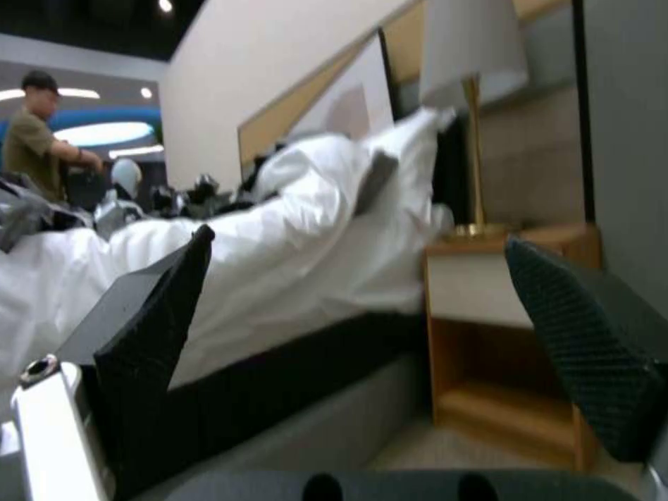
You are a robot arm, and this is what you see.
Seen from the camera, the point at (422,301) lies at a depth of 981 mm.
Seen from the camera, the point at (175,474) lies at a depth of 612 mm.
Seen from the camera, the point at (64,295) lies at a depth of 482 mm.
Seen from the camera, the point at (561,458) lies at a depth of 733 mm.
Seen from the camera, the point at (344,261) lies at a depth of 814 mm.
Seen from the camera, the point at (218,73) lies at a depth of 2596 mm.
